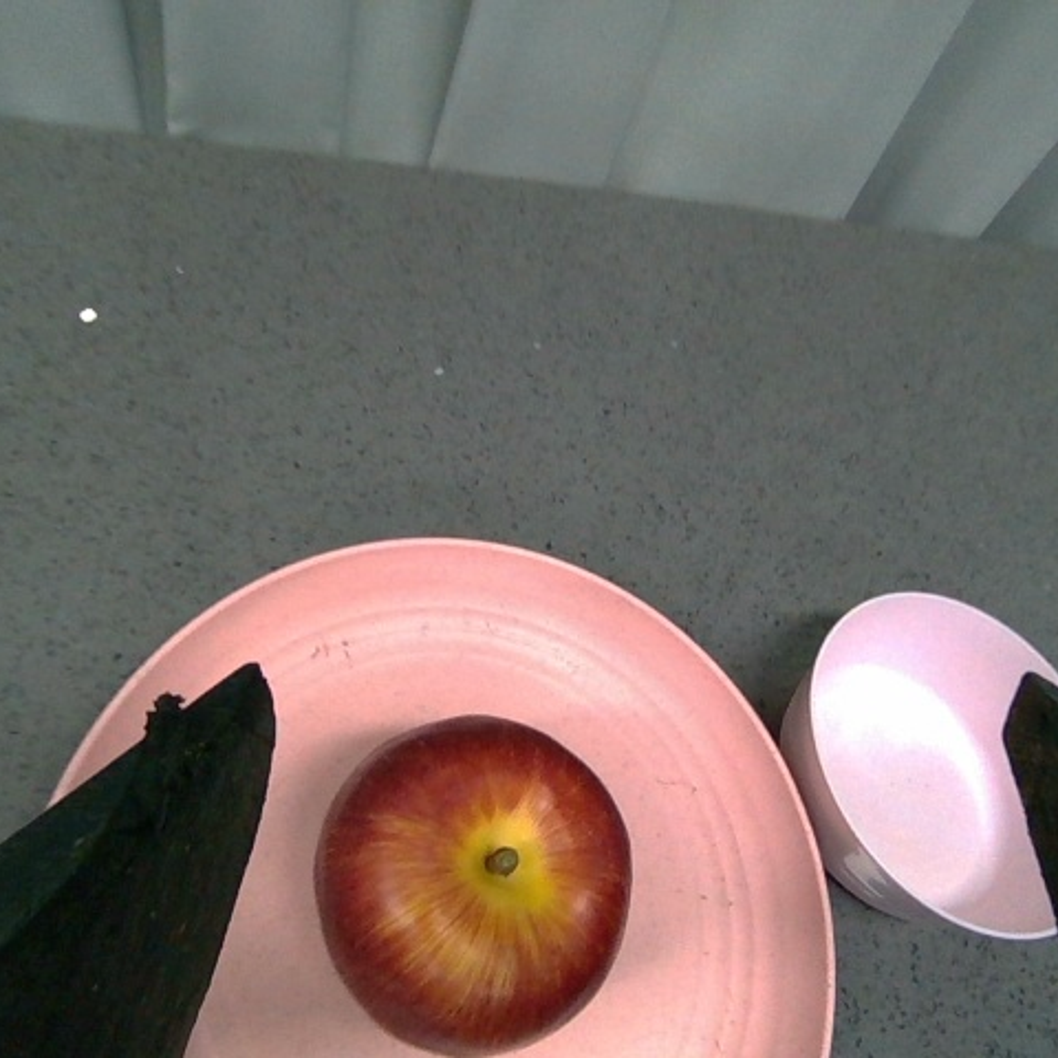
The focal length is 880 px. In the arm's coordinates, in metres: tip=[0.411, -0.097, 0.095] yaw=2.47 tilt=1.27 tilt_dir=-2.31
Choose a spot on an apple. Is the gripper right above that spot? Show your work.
Apple: at (474, 843)
Spot straight below the gripper: (459, 995)
Offset right in the image ≈ 0.000 m
Offset up in the image ≈ 0.029 m
Image right, in the arm's axes = (cos(yaw), sin(yaw)) = (cos(2.47), sin(2.47)) = (-0.783, 0.622)
Image up, in the arm's axes = (-sin(yaw), cos(yaw)) = (-0.622, -0.783)
Move = offset right × image right + offset up × image up = 0.000 × (-0.783, 0.622) + 0.029 × (-0.622, -0.783) = (-0.018, -0.023) m
Target = tip + move = (0.411, -0.097) + (-0.018, -0.023) = (0.393, -0.120) m
Distance to move = √((-0.018)² + (-0.023)²) = 0.029 m
Lined up (within 0.02 m)? 0.029 ≥ 0.02, so no
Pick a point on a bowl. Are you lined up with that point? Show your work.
Bowl: at (895, 715)
Spot straight below the gripper: (459, 995)
Offset right in the image ≈ 0.175 m
Offset up in the image ≈ 0.129 m
Image right, in the arm's axes = (cos(yaw), sin(yaw)) = (cos(2.47), sin(2.47)) = (-0.783, 0.622)
Image up, in the arm's axes = (-sin(yaw), cos(yaw)) = (-0.622, -0.783)
Move = offset right × image right + offset up × image up = 0.175 × (-0.783, 0.622) + 0.129 × (-0.622, -0.783) = (-0.217, 0.008) m
Target = tip + move = (0.411, -0.097) + (-0.217, 0.008) = (0.194, -0.089) m
Distance to move = √((-0.217)² + 0.008²) = 0.217 m
Lined up (within 0.02 m)? 0.217 ≥ 0.02, so no
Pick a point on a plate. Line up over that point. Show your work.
Plate: at (386, 638)
Spot straight below the gripper: (459, 995)
Offset right in the image ≈ -0.026 m
Offset up in the image ≈ 0.121 m
Image right, in the arm's axes = (cos(yaw), sin(yaw)) = (cos(2.47), sin(2.47)) = (-0.783, 0.622)
Image up, in the arm's axes = (-sin(yaw), cos(yaw)) = (-0.622, -0.783)
Move = offset right × image right + offset up × image up = -0.026 × (-0.783, 0.622) + 0.121 × (-0.622, -0.783) = (-0.055, -0.111) m
Target = tip + move = (0.411, -0.097) + (-0.055, -0.111) = (0.356, -0.208) m
Distance to move = √((-0.055)² + (-0.111)²) = 0.124 m
Lined up already (within 0.02 m)? 0.124 ≥ 0.02, so no
